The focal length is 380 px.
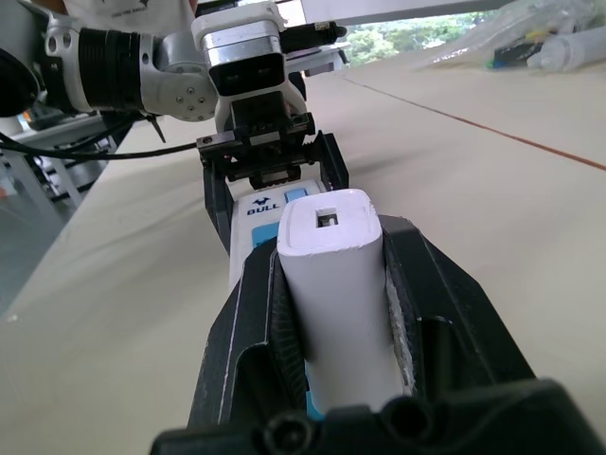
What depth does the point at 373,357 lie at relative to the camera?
0.081 m

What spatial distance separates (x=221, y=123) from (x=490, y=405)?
0.225m

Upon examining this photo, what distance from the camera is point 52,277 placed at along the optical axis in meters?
0.275

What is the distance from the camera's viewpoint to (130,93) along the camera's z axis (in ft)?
0.889

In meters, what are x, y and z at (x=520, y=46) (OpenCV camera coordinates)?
(0.283, -0.230, 0.470)

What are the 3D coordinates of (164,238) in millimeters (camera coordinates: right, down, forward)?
(-105, 9, 292)

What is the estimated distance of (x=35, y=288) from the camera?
0.872ft

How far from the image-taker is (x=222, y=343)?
6.5cm

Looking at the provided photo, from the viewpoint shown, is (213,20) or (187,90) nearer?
(213,20)

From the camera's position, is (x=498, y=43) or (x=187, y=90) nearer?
(x=187, y=90)

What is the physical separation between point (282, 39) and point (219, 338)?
0.183m

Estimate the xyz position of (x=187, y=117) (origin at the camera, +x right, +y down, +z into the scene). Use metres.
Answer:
(-0.088, -0.087, 0.294)

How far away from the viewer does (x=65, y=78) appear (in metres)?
0.256

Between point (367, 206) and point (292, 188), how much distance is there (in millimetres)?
140

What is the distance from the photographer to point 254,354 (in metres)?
0.063

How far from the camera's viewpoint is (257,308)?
0.224ft

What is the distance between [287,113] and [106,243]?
186 mm

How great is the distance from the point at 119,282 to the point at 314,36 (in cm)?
19.6

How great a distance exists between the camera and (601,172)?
23.0 cm

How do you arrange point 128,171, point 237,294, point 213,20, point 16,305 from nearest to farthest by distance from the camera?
point 237,294 → point 213,20 → point 16,305 → point 128,171

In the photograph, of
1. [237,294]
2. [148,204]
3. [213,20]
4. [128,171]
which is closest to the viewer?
[237,294]

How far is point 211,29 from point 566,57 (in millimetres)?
427

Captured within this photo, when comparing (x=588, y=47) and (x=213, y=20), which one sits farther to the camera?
(x=588, y=47)
